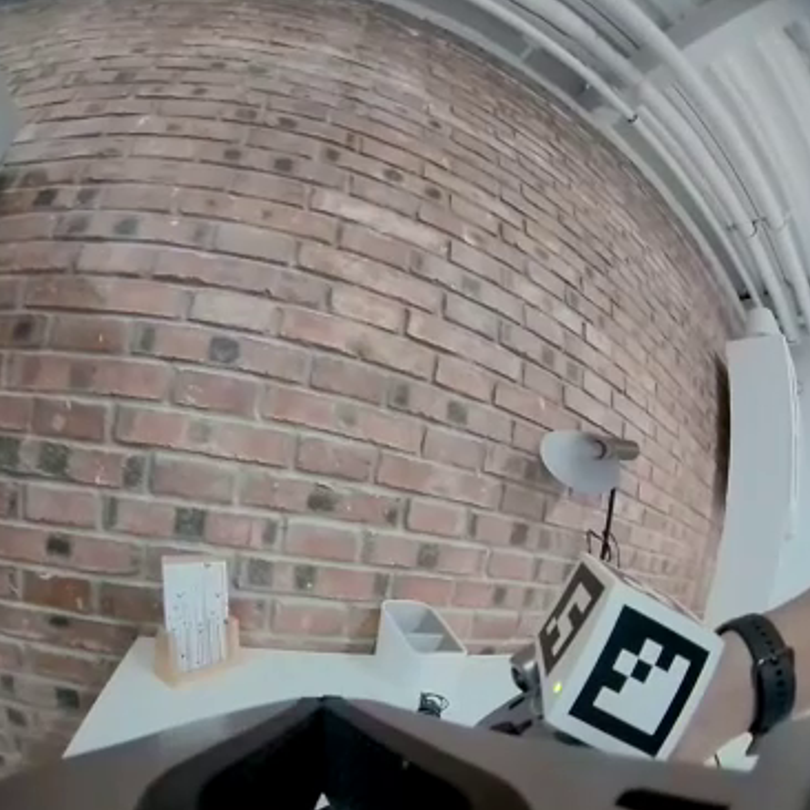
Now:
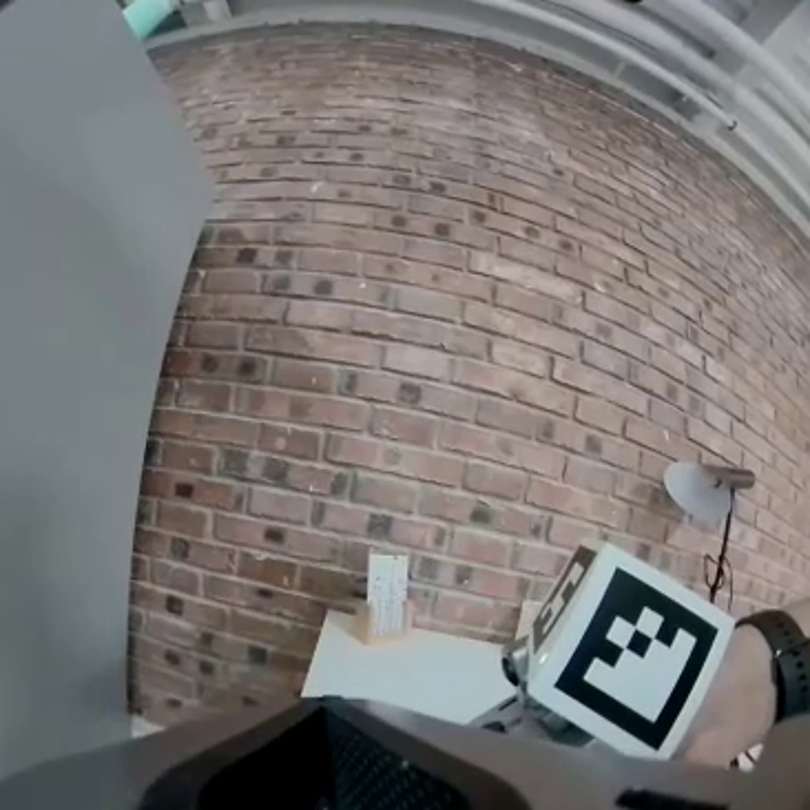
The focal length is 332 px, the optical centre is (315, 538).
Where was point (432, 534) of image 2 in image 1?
[260, 529]
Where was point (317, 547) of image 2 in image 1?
[113, 557]
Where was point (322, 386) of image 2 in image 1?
[110, 345]
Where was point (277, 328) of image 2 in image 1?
[64, 278]
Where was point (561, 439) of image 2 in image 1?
[417, 405]
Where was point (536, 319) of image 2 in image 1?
[390, 266]
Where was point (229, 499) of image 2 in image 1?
[1, 501]
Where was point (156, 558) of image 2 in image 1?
out of view
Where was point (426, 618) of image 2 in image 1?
[263, 634]
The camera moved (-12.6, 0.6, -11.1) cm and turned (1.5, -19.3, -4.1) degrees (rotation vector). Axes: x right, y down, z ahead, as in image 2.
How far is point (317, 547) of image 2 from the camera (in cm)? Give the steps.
Same point in image 1: (113, 557)
Lens distortion: too large to triangulate
Depth by eye: about 58.4 cm
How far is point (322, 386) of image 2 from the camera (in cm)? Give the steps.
Same point in image 1: (110, 345)
Lens distortion: too large to triangulate
Depth by eye: about 54.5 cm
